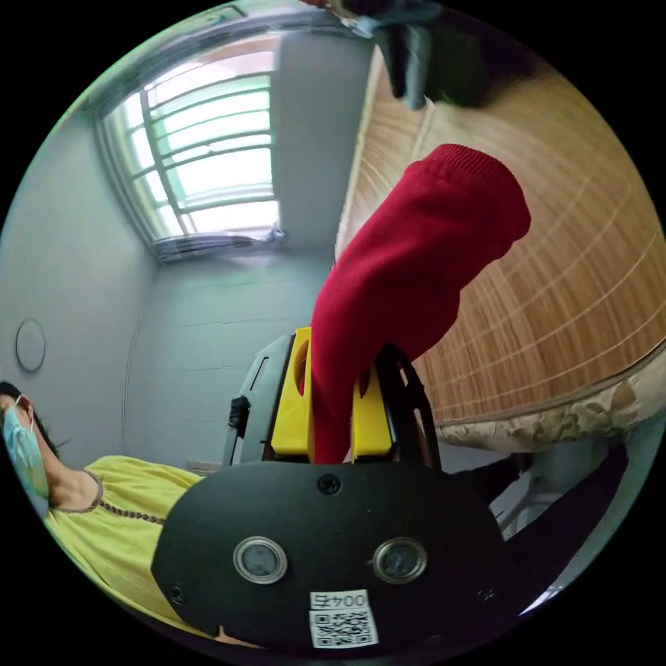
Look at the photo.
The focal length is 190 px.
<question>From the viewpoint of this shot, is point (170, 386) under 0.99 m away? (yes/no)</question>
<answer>No</answer>
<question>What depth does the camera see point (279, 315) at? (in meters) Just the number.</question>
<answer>2.15</answer>
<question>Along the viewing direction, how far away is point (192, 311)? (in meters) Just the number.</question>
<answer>1.91</answer>
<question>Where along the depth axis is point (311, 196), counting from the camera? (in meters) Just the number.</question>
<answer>1.81</answer>
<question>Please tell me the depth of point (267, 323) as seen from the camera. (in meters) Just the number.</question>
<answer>2.08</answer>
